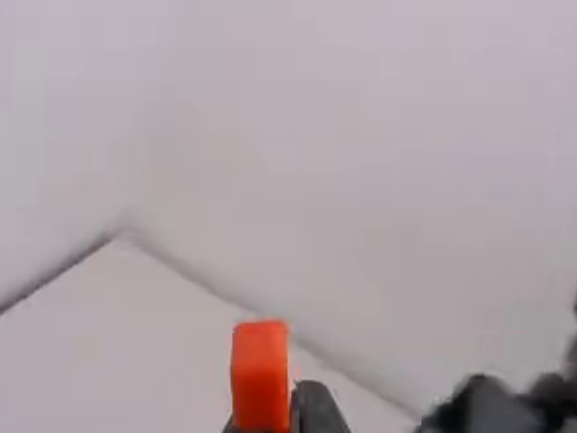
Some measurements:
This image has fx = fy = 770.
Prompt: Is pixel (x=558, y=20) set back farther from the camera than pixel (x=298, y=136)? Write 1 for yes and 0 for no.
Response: 0

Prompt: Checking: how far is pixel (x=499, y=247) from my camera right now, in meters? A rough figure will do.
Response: 0.96m

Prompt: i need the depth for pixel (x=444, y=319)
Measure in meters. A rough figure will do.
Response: 1.01m

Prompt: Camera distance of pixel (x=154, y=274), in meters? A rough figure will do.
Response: 1.06m

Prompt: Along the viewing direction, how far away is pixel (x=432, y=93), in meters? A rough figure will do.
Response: 0.93m

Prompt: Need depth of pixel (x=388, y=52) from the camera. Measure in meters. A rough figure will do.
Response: 0.94m

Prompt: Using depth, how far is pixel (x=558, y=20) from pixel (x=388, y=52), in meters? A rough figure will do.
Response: 0.20m

